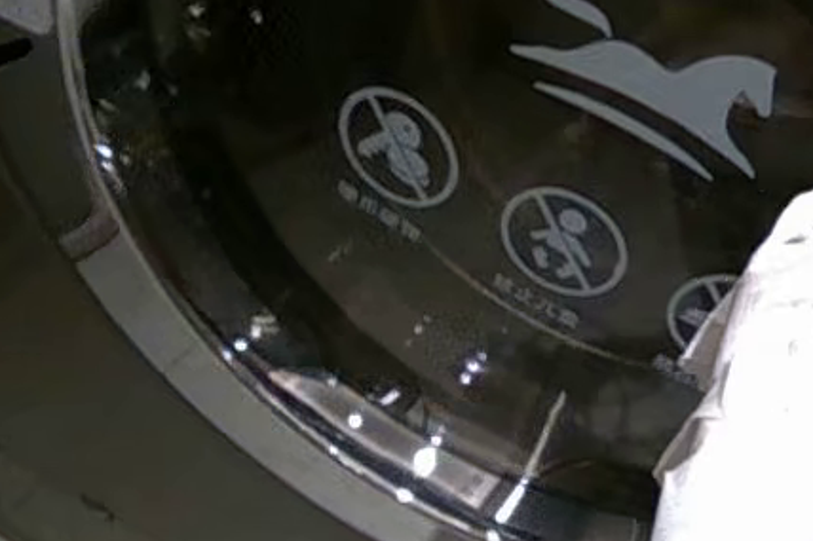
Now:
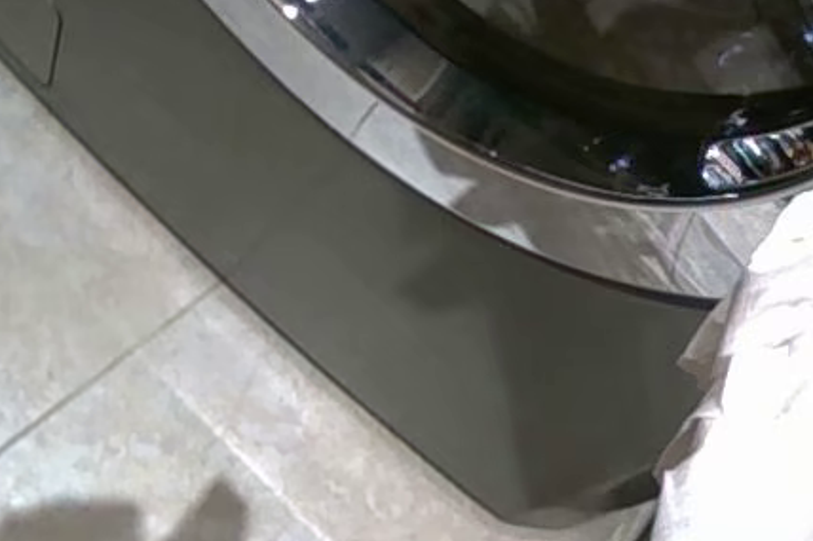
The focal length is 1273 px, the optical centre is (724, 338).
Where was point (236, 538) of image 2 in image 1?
out of view
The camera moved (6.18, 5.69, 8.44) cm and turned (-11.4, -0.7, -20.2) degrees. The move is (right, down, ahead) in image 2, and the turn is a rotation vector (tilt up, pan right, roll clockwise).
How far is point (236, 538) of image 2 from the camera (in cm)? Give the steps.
Same point in image 1: out of view, so can't triangulate
Estimated depth ≈ 84.3 cm
